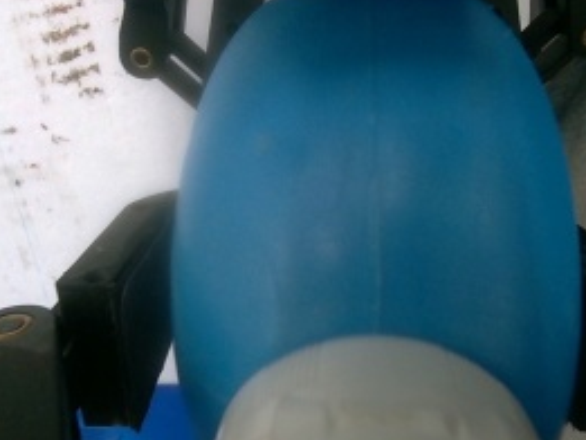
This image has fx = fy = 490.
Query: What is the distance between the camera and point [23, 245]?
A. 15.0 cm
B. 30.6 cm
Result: B
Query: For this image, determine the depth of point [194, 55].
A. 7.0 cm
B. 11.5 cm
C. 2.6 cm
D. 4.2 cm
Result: B
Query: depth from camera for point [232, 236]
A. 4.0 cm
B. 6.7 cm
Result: B
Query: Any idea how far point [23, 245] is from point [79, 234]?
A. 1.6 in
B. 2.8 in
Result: A
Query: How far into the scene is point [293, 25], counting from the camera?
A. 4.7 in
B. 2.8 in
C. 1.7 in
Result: B
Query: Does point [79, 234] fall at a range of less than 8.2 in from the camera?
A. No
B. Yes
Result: A
